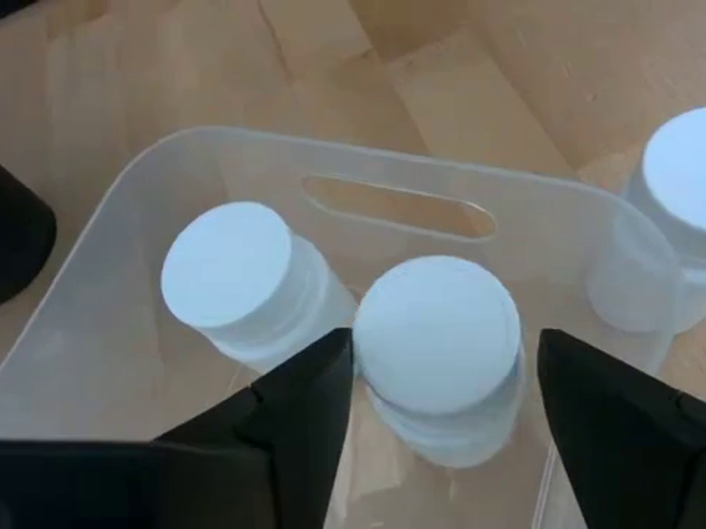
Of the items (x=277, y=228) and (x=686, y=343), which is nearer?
(x=277, y=228)

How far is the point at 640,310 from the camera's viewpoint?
0.141 meters

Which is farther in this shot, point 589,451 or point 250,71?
point 250,71

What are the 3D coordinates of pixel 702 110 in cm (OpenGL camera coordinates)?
(8.5, 3.8, -11.0)

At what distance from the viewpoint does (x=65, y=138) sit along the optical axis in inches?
11.00

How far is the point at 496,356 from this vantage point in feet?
0.313

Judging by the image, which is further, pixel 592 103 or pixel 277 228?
pixel 592 103

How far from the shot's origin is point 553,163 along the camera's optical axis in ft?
0.620

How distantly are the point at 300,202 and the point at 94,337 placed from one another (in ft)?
0.353

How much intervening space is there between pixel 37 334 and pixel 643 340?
25.2 cm

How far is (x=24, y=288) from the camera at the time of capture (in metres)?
0.239

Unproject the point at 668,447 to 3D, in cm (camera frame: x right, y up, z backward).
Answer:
(4.1, -2.4, -5.8)

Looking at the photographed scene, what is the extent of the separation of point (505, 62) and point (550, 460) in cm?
17.3

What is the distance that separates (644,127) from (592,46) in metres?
0.050

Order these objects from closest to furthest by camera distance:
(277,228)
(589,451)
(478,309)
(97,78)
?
(589,451) < (478,309) < (277,228) < (97,78)

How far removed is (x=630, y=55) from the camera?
20.1 cm

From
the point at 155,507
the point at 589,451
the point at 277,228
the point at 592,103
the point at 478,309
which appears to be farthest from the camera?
the point at 592,103

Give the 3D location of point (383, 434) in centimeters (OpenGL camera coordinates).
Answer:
(1.1, -5.9, -16.4)

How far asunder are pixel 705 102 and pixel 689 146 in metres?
0.105

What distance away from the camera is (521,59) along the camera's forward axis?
0.216m

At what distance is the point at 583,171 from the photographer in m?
0.184

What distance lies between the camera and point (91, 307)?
0.223 metres
